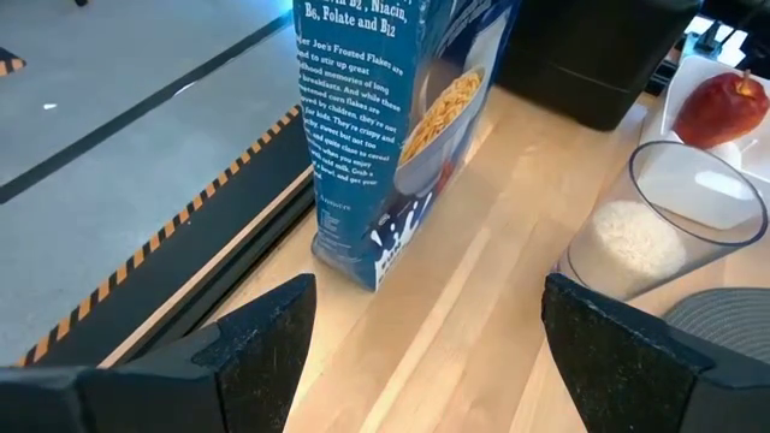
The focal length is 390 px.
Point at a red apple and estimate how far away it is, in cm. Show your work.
Position in the image: (726, 107)
Edge pixels: (706, 81), (732, 139)
Span in pixels = sqrt((732 - 706)**2 + (139 - 81)**2) = 64 px
Physical span ~ 7.8 cm
Distance = focal length * physical span / span in pixels = 390 * 7.8 / 64 = 47.5 cm
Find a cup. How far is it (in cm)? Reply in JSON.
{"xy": [653, 209], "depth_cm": 24.3}
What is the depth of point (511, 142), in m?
0.482
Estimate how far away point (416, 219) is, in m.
0.352
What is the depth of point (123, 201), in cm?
129.0
